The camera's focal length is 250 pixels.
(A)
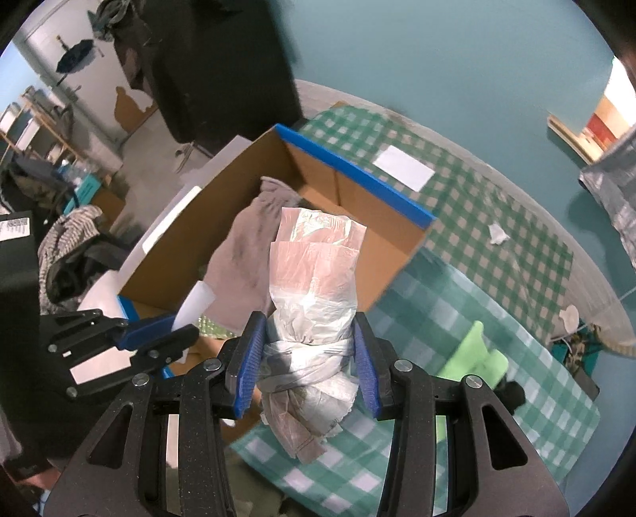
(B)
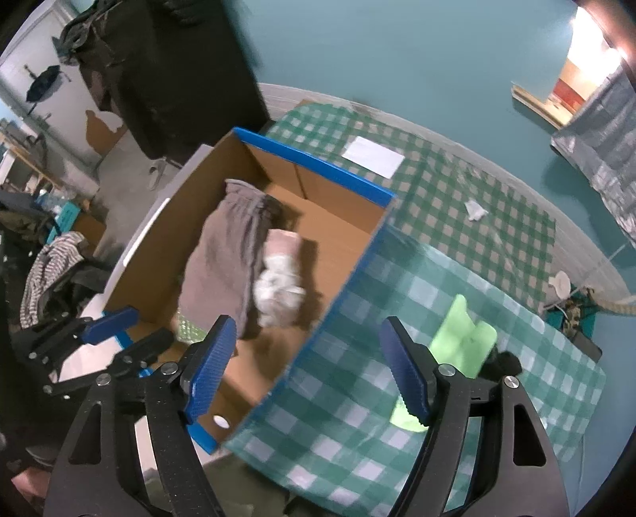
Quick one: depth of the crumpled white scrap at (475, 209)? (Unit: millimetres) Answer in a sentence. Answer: In this image, the depth of the crumpled white scrap at (475, 209) is roughly 629 mm.
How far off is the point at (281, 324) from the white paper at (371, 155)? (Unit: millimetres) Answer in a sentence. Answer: The actual distance between the white paper at (371, 155) and the point at (281, 324) is close to 699 mm.
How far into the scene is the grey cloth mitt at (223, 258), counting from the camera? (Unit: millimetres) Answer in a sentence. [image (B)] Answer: The camera's distance to the grey cloth mitt at (223, 258) comes out to 295 mm.
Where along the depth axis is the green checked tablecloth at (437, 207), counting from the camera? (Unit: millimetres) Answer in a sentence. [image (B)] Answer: The depth of the green checked tablecloth at (437, 207) is 660 mm.
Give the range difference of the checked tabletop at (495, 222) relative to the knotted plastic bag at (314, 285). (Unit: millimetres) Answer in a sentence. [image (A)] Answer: With the knotted plastic bag at (314, 285) set to zero depth, the checked tabletop at (495, 222) sits at 504 mm.
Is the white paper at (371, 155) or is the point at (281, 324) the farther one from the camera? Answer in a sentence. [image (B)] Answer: Between the point at (281, 324) and the white paper at (371, 155), the one that lies farther from the camera is the white paper at (371, 155).
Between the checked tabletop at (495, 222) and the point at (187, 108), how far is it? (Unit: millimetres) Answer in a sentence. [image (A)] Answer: The point at (187, 108) and the checked tabletop at (495, 222) sit about 1151 mm from each other.
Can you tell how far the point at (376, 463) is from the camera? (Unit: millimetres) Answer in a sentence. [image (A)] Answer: In camera coordinates, the point at (376, 463) has a depth of 222 mm.
